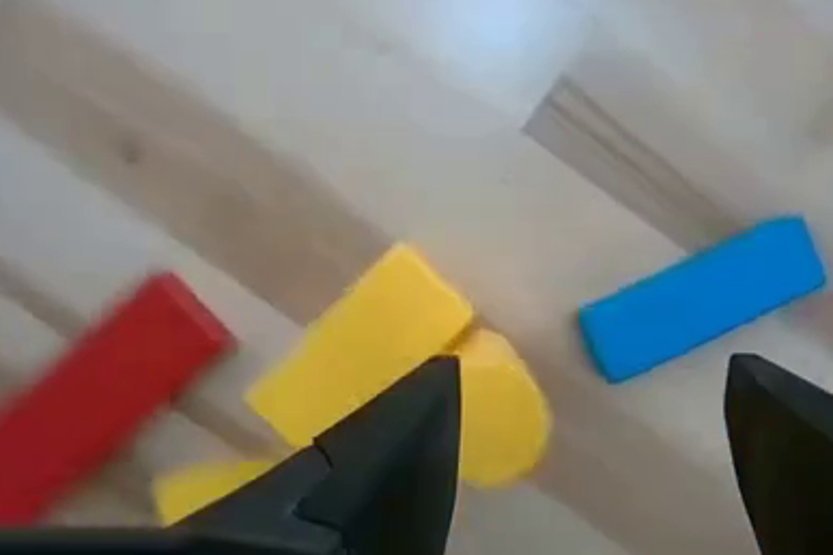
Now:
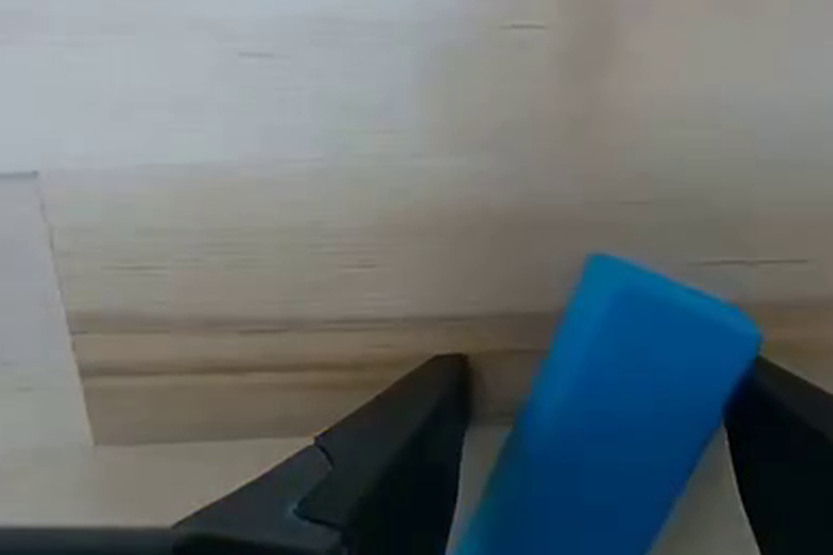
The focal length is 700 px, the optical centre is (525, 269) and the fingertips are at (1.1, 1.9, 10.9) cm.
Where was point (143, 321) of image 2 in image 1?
[585, 98]
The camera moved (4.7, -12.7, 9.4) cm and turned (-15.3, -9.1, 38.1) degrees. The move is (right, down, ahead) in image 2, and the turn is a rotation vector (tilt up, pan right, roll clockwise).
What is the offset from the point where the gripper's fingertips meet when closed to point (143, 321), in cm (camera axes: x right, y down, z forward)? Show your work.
Match in image 1: (585, 98)
Lens distortion: small
Without the rotation = (585, 98) rotated by (15.3, 9.1, -38.1) degrees = (504, -148)
Disparity in y = -148 − 321 = -469 px
Pixels from centre = -148 − 269 = -417 px
Depth = (focal length × move down − pixels from centre × move ahead) ÷ disparity = (700 × (-12.7) − (-417) × 9.4) ÷ (-469) = (-8890 − (-3919.8)) ÷ (-469) = -4970.2 ÷ (-469) = 10.6 cm
Right of the camera = (x − centre x) × depth ÷ focal length = (143 − 525) × 10.6 ÷ 700 = -5.8 cm
Down from the camera = (y − centre y) × depth ÷ focal length = (321 − 269) × 10.6 ÷ 700 = 0.8 cm
From the fingertips = (right, down, depth) − fingertips = (-5.8, 0.8, 10.6) − (1.1, 1.9, 10.9) = (-6.9, -1.1, -0.3) cm
Would the fingertips close on that exact spot? no
